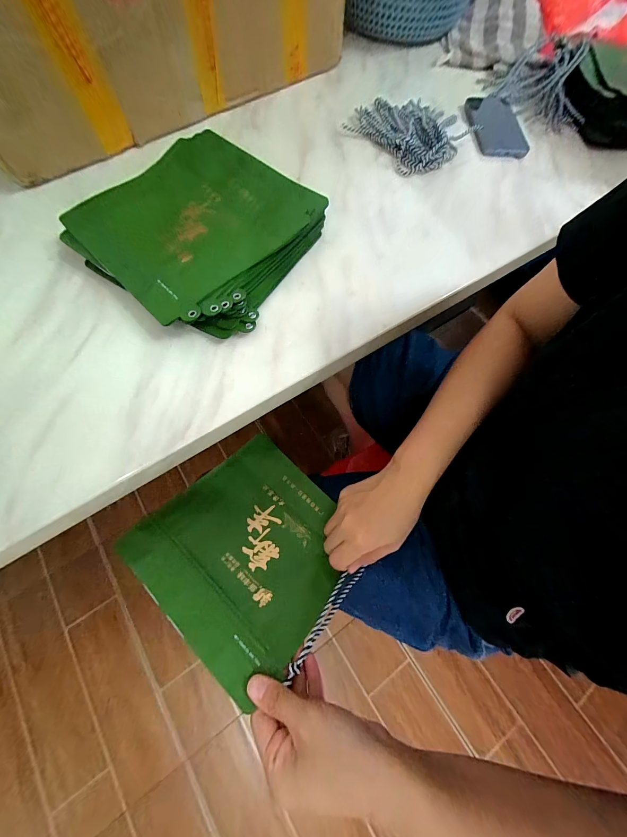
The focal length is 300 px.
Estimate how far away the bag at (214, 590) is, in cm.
32.3
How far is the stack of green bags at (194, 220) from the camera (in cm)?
33.9
